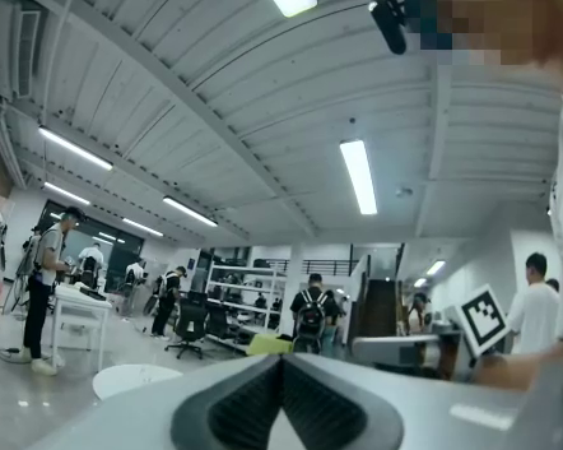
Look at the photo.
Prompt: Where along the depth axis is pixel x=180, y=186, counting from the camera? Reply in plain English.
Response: I'd estimate 3.54 m.

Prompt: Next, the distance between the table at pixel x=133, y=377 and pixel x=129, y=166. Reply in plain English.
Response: About 3.44 m.

